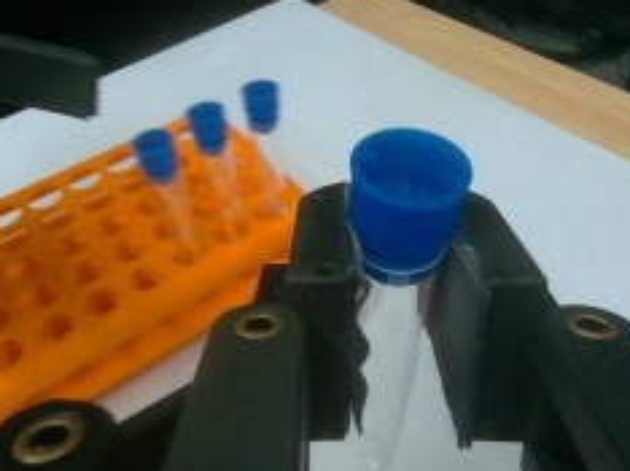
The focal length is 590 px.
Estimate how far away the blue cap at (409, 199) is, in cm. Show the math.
Real size ≈ 2.0 cm
Edge pixels: (409, 130), (409, 281)
Size in the image = 281 - 130 = 151 px
Distance from the camera = focal length · real size / size in the image = 590 · 2.0 / 151 = 7.8 cm
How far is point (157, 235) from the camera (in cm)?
29.4
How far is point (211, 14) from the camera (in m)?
1.237
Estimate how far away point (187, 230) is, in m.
0.263
